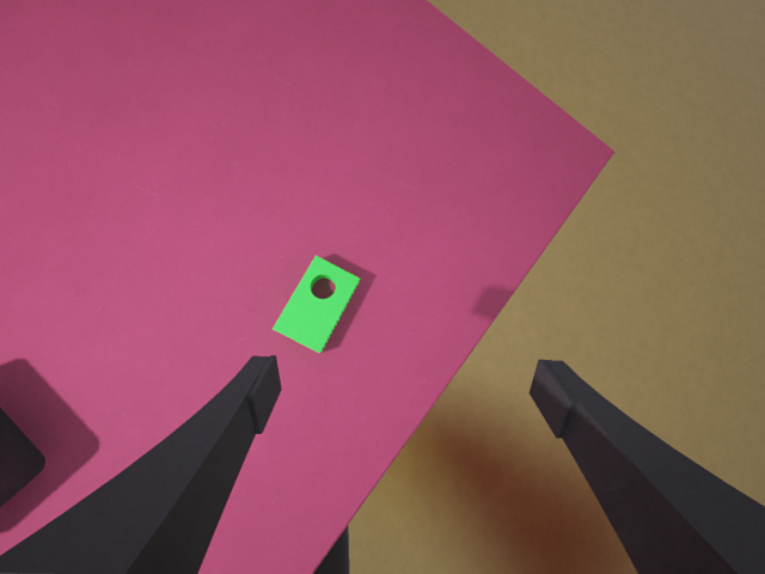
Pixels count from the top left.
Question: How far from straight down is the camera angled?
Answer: 13°

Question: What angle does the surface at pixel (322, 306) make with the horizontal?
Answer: 0°

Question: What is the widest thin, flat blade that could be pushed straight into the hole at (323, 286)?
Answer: 2.0 centimetres

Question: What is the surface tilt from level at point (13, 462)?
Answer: 89°

